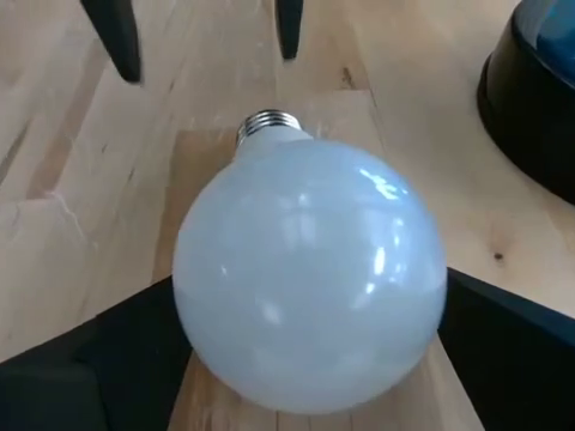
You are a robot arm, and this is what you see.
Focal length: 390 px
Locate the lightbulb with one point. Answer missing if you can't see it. (x=308, y=269)
